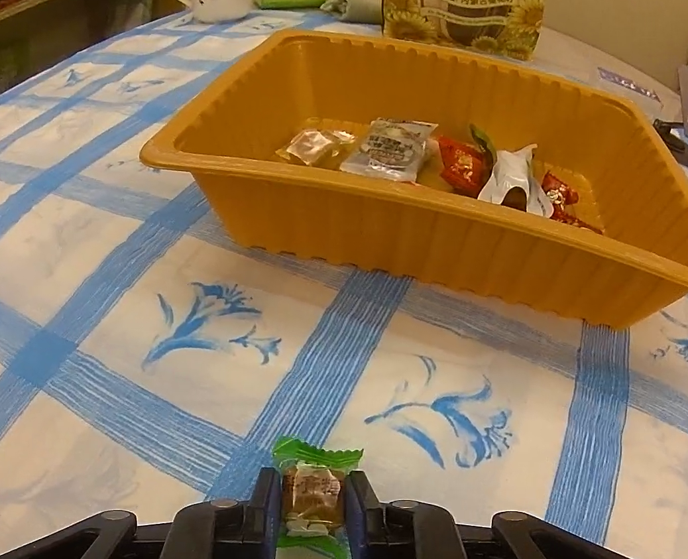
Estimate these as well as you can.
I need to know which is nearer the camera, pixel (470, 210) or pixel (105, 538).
I'd say pixel (105, 538).

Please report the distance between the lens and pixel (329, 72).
It's 0.345 meters away.

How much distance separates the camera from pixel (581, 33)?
The camera is 1.013 meters from pixel (581, 33).

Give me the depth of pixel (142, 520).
I'd say 0.148 meters.

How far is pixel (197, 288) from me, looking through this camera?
About 0.230 meters from the camera.

